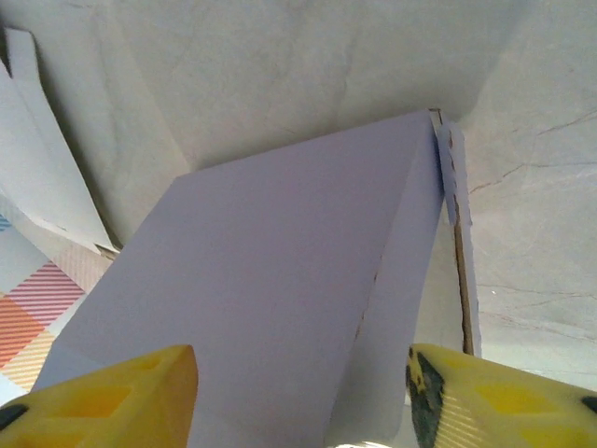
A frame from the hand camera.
Fingertips to the paper box @ x=281, y=271, what's the distance in centimetres?
Something like 4.6cm.
